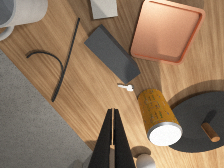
Prompt: So how far away from us is the key located at (127, 87) in this picture (centimetres)?
Response: 33.2 cm or so.

Prompt: Using depth, how far is the mug located at (19, 13) from the surface at (85, 24) (centimetres)?
Response: The distance is about 11.2 cm.

Prompt: Given 52 cm, is the plate located at (197, 116) nearer the camera than that? Answer yes or no.
Response: Yes.

Prompt: How far off is the plate located at (197, 116) from the key located at (127, 87) (centimetres)?
Response: 22.8 cm

Prompt: Estimate how far from the lens the can located at (158, 118) is. Report lengths in centimetres.
Response: About 24.4 cm from the camera.

